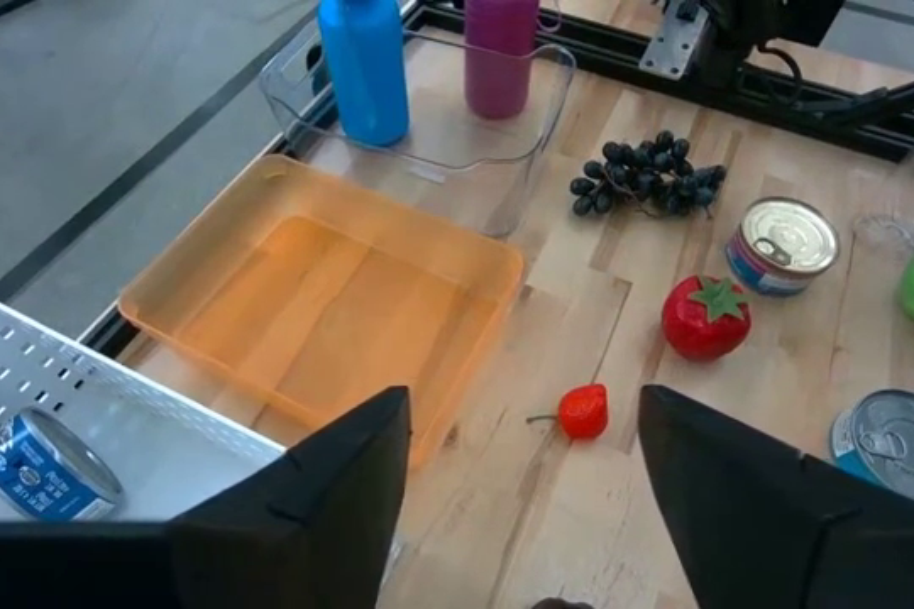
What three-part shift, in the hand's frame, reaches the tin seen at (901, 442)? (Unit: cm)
Right: 29.3 cm / down: 16.7 cm / forward: 23.8 cm.
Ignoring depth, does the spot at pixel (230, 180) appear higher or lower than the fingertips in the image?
Higher.
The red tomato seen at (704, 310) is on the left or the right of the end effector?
Right.
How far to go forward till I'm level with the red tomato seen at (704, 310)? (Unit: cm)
About 29.1 cm.
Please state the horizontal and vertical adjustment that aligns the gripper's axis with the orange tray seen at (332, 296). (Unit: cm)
Left: 13.9 cm / down: 9.8 cm.
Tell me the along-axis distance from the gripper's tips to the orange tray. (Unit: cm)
About 35.8 cm.
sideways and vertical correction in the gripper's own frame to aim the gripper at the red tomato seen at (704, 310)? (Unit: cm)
Right: 15.9 cm / down: 8.6 cm.
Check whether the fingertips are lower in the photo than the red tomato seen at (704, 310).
Yes.
